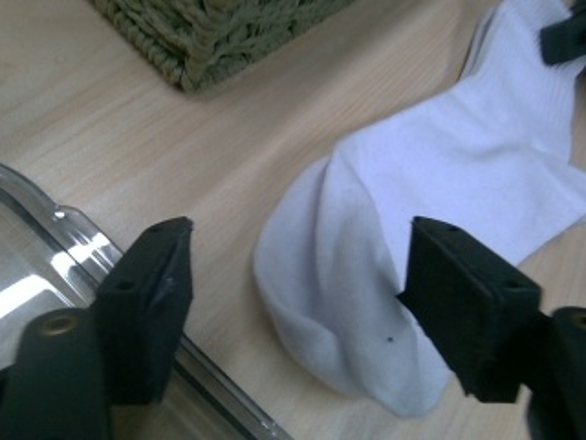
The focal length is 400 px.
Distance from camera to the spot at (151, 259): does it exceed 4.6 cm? Yes.
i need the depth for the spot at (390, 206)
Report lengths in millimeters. ~153 mm.
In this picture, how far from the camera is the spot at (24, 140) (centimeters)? ~10.5 cm.
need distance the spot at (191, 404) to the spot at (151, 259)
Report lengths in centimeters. ~4.8 cm.
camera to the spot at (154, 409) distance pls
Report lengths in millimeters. ~95 mm.
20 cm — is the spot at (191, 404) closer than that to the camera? Yes.
